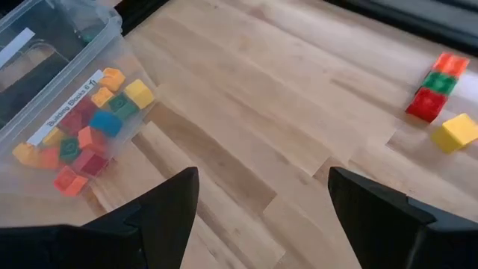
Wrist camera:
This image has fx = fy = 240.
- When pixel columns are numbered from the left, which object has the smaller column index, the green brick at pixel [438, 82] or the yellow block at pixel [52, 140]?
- The yellow block
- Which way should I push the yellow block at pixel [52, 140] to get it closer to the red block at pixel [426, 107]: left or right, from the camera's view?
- Right
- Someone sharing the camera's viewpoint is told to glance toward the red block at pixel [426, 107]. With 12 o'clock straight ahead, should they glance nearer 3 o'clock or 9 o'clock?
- 3 o'clock
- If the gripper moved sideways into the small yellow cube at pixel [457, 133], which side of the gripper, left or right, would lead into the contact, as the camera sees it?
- Right
